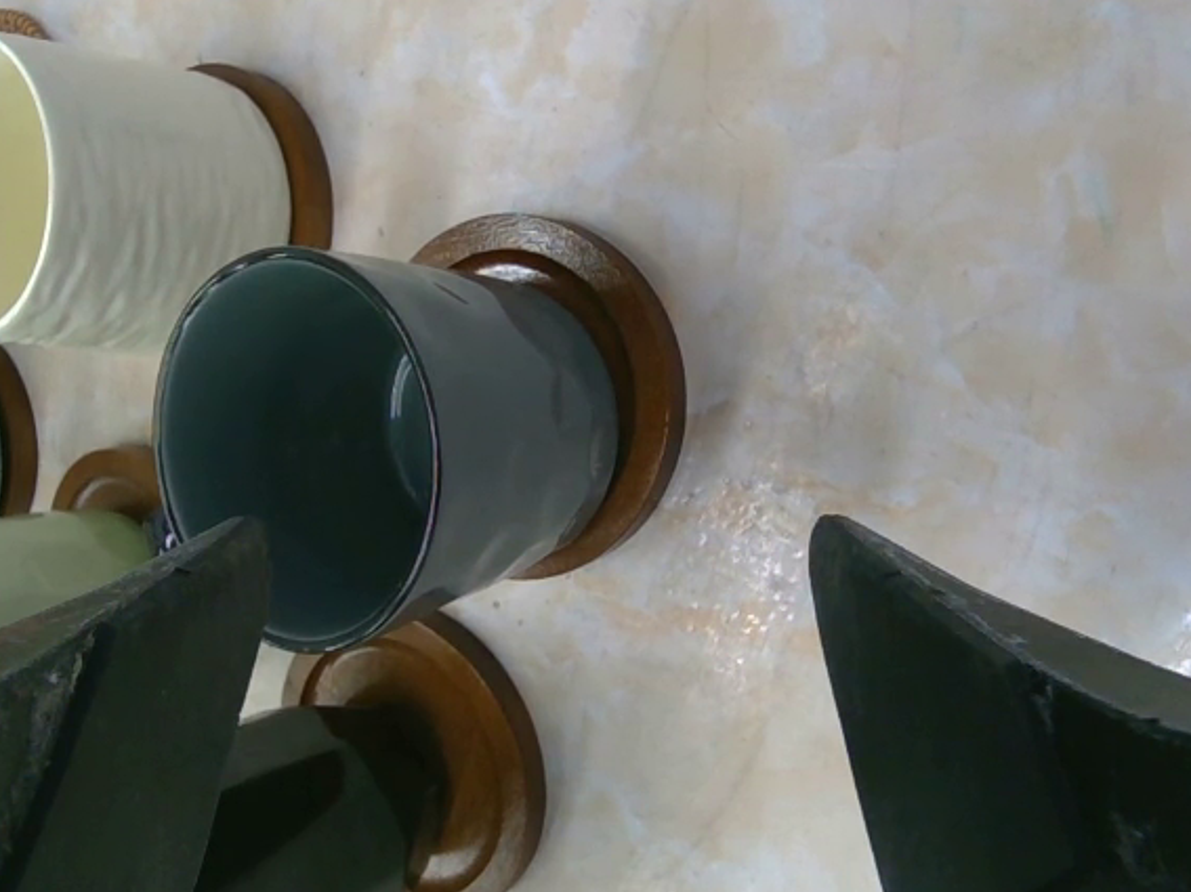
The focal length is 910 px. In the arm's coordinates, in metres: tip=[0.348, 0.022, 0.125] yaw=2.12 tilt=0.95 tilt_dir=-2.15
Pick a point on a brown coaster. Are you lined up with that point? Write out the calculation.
Brown coaster: at (11, 427)
Where the gripper would land if lowered straight down: (754, 472)
Offset right in the image ≈ -0.357 m
Offset up in the image ≈ -0.002 m
Image right, in the arm's axes = (cos(yaw), sin(yaw)) = (cos(2.12), sin(2.12)) = (-0.522, 0.853)
Image up, in the arm's axes = (-sin(yaw), cos(yaw)) = (-0.853, -0.522)
Move = offset right × image right + offset up × image up = -0.357 × (-0.522, 0.853) + (-0.002) × (-0.853, -0.522) = (0.188, -0.303) m
Goal = tip + move = (0.348, 0.022) + (0.188, -0.303) = (0.536, -0.281) m
Distance to move = √(0.188² + (-0.303)²) = 0.357 m
Lined up (within 0.02 m)? 0.357 ≥ 0.02, so no
